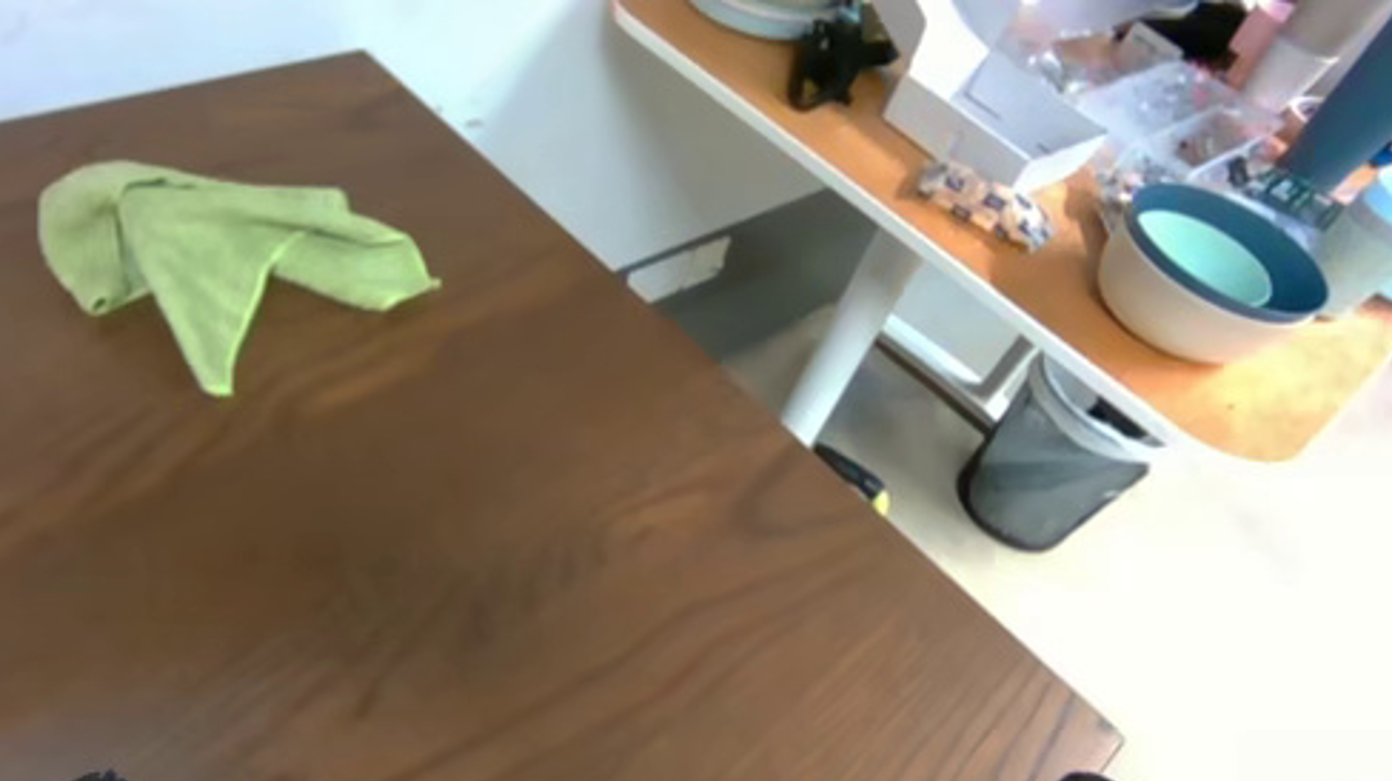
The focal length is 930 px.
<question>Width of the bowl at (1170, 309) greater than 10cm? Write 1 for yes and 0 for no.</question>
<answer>1</answer>
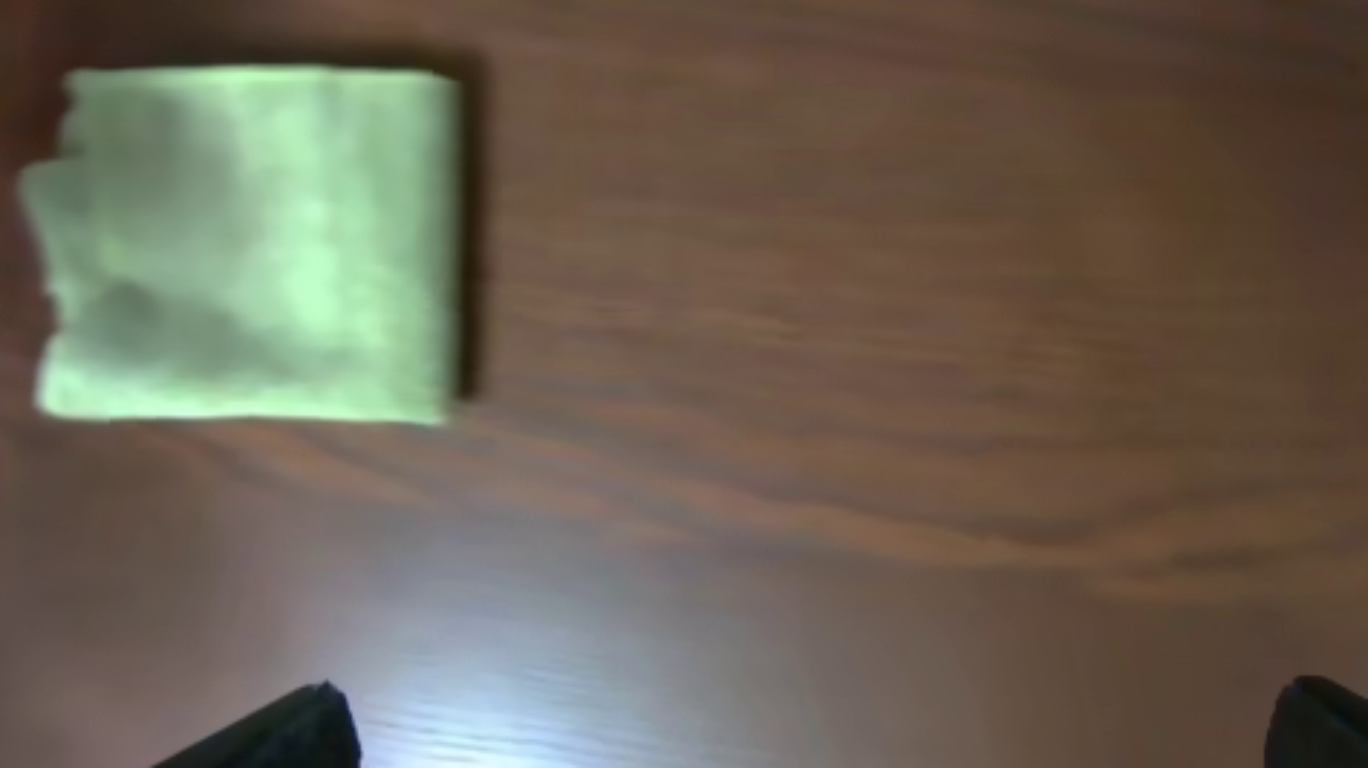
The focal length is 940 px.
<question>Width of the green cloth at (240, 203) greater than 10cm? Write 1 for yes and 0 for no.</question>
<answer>1</answer>
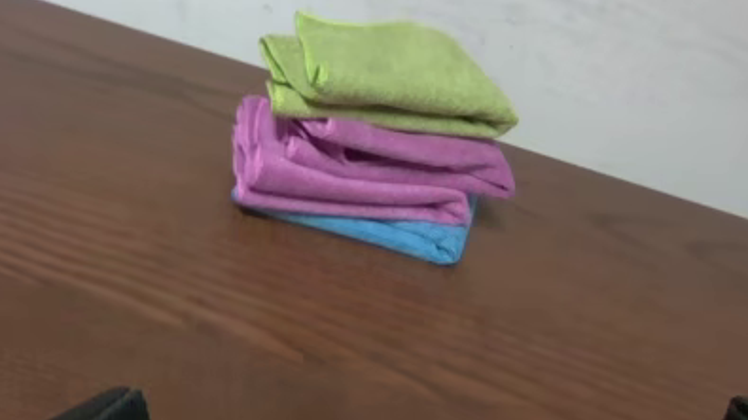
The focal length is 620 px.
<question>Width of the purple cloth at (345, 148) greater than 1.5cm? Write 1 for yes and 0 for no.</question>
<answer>1</answer>
